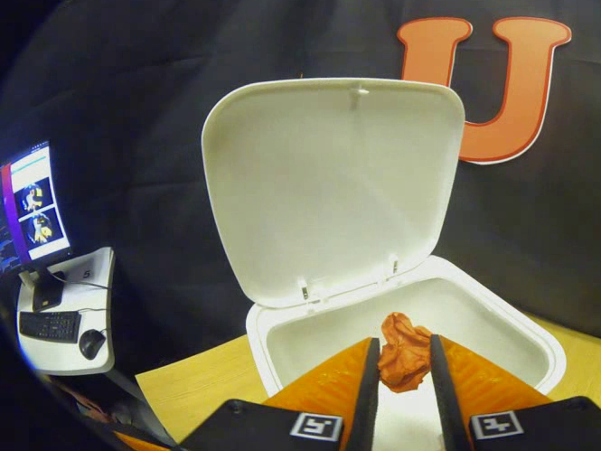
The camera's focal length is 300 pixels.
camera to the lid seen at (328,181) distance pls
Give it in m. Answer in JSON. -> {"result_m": 0.212}
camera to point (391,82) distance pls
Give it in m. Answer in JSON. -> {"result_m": 0.178}
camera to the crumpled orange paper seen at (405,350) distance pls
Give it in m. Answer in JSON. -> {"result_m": 0.122}
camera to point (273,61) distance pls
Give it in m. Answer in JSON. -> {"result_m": 0.579}
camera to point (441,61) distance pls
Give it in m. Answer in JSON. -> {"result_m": 0.391}
